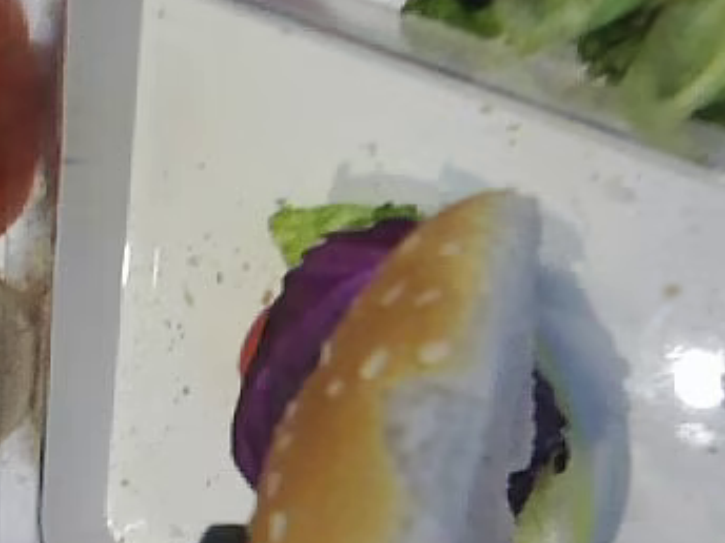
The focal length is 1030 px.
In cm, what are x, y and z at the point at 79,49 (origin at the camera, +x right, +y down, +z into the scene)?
(-8.8, -6.9, 32.1)

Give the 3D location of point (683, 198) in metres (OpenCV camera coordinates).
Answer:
(0.076, -0.017, 0.249)

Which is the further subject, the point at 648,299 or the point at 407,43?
the point at 407,43

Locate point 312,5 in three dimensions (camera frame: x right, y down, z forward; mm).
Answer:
(-14, -75, 294)

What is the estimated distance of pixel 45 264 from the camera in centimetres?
34.3

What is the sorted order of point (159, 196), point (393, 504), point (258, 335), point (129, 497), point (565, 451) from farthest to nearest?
point (129, 497) > point (159, 196) > point (258, 335) > point (565, 451) > point (393, 504)

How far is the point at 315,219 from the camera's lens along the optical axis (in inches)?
10.92

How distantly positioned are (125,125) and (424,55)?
11.2 centimetres

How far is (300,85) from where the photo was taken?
0.302 meters

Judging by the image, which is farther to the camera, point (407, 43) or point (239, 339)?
point (239, 339)

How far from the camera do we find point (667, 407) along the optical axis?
10.18 inches

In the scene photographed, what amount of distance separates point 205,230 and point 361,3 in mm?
90

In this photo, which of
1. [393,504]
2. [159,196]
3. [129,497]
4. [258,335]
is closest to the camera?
[393,504]

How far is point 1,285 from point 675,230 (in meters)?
0.230

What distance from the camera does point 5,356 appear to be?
1.213ft

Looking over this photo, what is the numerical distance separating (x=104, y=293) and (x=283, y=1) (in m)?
0.119

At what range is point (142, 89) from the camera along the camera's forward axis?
1.100 feet

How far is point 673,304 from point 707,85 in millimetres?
64

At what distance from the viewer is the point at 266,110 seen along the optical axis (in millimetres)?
310

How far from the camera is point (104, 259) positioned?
0.347m

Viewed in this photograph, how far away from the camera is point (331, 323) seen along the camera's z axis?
0.856 ft

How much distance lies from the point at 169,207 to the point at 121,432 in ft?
0.293

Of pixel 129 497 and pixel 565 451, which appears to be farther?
pixel 129 497
